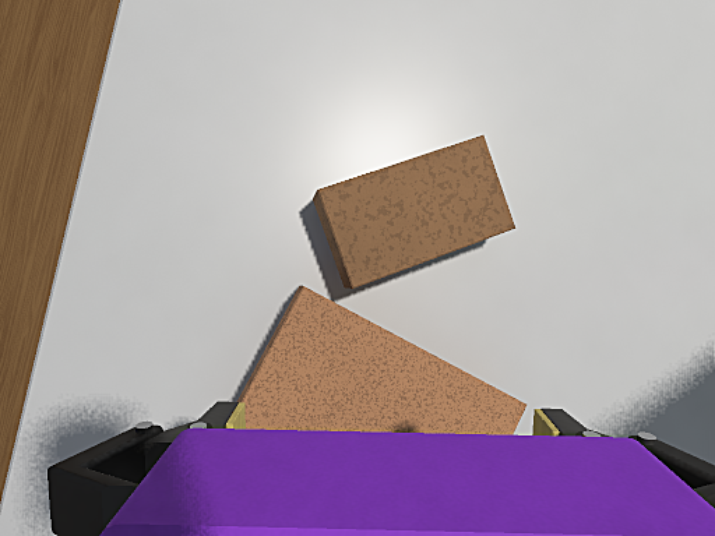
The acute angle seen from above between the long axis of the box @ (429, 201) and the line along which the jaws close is 21°.
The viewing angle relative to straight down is 10°.
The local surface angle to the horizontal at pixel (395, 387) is 0°.
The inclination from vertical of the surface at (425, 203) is 90°.
